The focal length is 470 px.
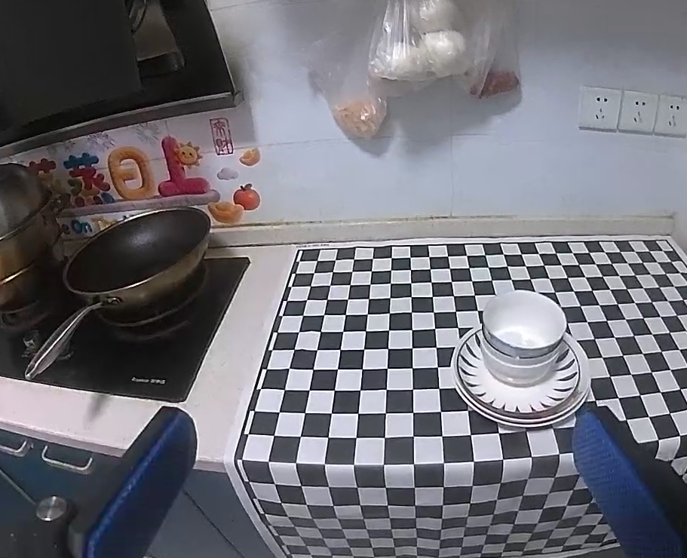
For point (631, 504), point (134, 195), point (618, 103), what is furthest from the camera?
point (134, 195)

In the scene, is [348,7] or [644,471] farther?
[348,7]

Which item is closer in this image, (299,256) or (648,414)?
(648,414)

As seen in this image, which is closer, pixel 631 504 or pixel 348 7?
pixel 631 504

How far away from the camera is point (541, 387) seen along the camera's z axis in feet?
2.06

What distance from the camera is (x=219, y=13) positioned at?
81.4 cm

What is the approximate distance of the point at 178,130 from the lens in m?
0.99

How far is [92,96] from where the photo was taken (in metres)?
0.71

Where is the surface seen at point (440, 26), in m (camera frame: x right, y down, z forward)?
(0.160, -0.434, 0.693)

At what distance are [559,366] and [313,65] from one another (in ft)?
2.35

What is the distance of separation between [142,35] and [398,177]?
24.93 inches

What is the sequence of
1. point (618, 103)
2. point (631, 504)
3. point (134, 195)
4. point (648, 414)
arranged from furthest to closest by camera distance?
point (134, 195) → point (618, 103) → point (648, 414) → point (631, 504)

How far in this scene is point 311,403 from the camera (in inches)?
27.99

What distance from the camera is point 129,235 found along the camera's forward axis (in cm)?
97.8

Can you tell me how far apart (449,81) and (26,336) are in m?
1.13

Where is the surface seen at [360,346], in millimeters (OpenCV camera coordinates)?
(30, 118, 800)

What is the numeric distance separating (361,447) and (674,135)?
0.94 m

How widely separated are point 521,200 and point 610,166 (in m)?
0.23

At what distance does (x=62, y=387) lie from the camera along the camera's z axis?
2.585ft

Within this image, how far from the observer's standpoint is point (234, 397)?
0.74 metres

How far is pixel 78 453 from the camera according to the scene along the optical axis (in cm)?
71.5

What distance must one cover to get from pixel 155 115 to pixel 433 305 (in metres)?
0.70

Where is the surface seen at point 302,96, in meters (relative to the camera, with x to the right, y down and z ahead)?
(-0.090, -0.381, 0.913)
